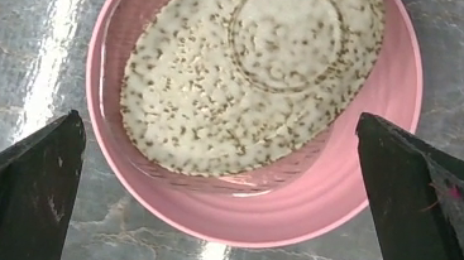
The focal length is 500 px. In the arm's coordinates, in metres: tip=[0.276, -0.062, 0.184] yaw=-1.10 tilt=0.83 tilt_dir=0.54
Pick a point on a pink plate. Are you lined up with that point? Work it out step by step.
Pink plate: at (295, 213)
Going straight down, the gripper lands at: (242, 83)
Offset right in the picture ≈ 0.032 m
Offset up in the picture ≈ -0.084 m
Picture right, in the arm's axes = (cos(yaw), sin(yaw)) = (cos(-1.10), sin(-1.10)) = (0.454, -0.891)
Picture up, in the arm's axes = (-sin(yaw), cos(yaw)) = (0.891, 0.454)
Move = offset right × picture right + offset up × picture up = 0.032 × (0.454, -0.891) + (-0.084) × (0.891, 0.454) = (-0.060, -0.067) m
Goal = tip + move = (0.276, -0.062) + (-0.060, -0.067) = (0.216, -0.129) m
Distance to move = √((-0.060)² + (-0.067)²) = 0.090 m
Lined up (within 0.02 m)? 0.090 ≥ 0.02, so no
